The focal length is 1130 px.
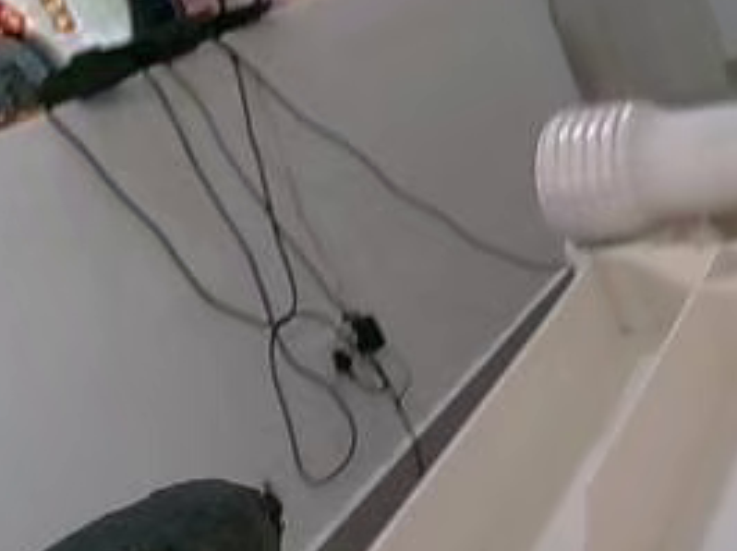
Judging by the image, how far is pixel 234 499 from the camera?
0.311 feet

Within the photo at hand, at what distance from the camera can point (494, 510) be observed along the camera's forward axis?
11.41 inches

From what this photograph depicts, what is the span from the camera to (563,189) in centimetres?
38.7

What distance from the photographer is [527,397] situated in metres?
0.328

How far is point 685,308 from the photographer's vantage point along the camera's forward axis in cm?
32.6

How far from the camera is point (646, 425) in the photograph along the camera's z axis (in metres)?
0.287

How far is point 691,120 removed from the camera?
0.370 metres
